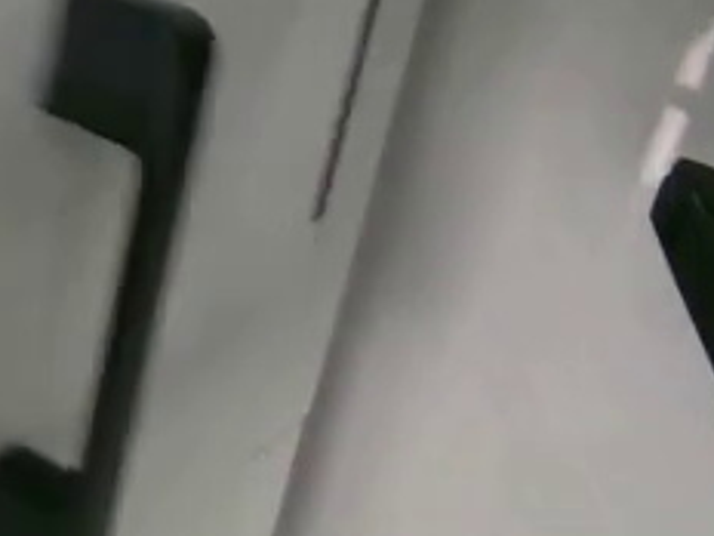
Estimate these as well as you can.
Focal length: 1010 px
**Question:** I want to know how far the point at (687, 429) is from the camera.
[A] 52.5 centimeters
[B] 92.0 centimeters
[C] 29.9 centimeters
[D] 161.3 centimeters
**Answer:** [A] 52.5 centimeters

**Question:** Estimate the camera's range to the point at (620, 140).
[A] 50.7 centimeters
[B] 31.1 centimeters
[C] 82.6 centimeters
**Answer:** [A] 50.7 centimeters

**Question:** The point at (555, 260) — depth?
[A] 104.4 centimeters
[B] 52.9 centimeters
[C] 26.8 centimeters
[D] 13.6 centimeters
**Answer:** [B] 52.9 centimeters

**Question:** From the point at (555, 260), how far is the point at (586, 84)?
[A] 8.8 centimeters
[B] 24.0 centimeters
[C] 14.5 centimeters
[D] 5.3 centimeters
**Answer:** [A] 8.8 centimeters

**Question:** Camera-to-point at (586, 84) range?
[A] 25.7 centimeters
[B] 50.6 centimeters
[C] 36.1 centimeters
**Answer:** [B] 50.6 centimeters

